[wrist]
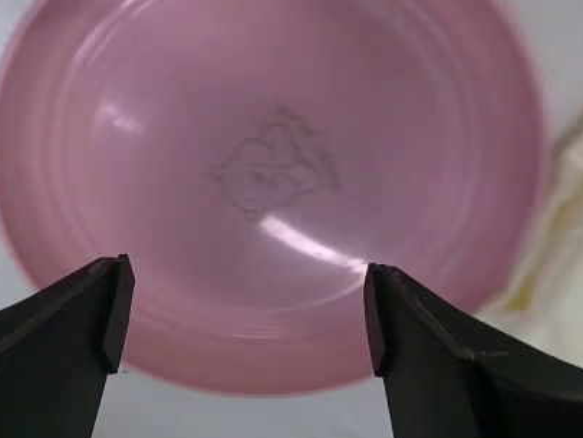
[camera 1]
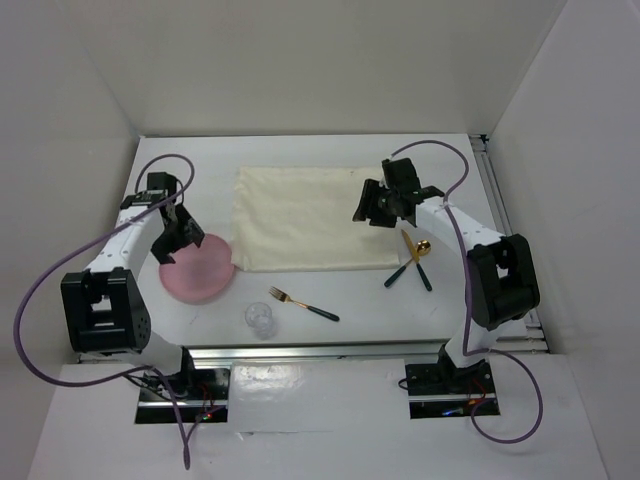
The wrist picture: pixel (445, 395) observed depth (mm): 90
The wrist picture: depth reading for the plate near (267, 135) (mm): 218
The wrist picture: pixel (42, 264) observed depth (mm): 238
